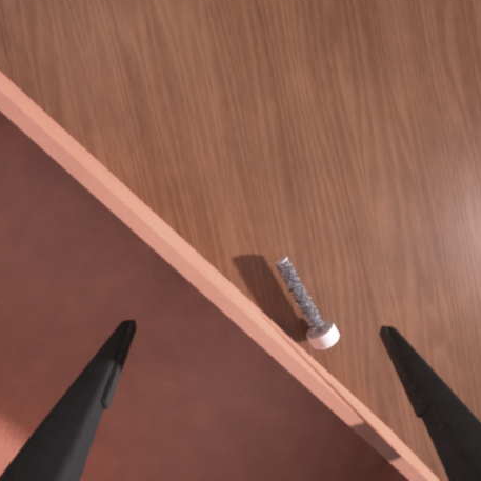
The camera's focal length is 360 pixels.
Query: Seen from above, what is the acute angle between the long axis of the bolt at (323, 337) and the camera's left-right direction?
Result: 60°
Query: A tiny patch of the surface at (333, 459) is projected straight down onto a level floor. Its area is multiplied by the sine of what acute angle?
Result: 90°
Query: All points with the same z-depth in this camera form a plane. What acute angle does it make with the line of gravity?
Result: 81°
